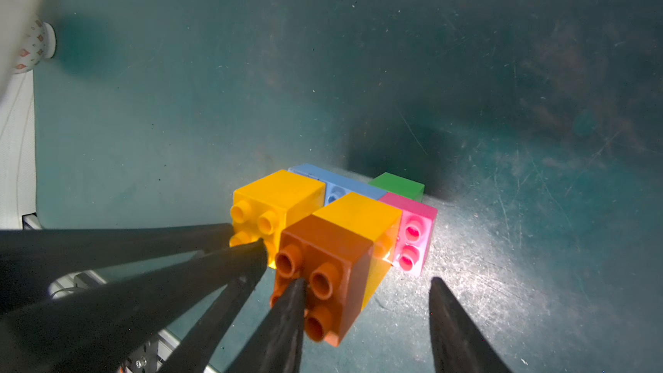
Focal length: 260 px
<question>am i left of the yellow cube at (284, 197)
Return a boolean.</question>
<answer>False</answer>
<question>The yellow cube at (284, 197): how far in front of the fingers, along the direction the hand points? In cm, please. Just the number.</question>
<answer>3.4</answer>
